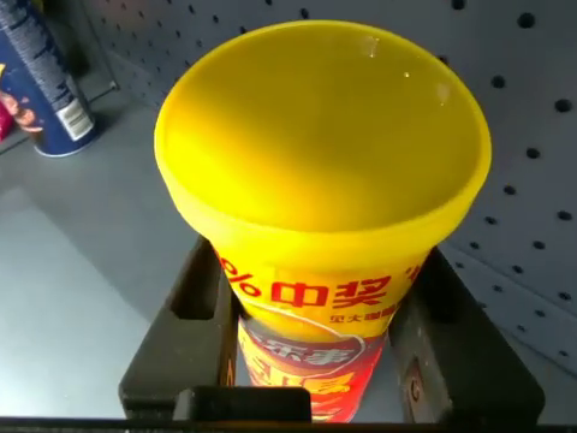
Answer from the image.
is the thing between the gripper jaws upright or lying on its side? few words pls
Upright

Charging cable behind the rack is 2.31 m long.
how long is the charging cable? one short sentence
The charging cable is 2.31 m long.

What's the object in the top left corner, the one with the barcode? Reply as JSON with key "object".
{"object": "dark blue canister"}

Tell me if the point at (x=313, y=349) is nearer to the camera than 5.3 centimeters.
nope

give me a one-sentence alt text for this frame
A yellow-topped container with red Chinese lettering sits between black gripper jaws on a grey shelf with a perforated back panel.

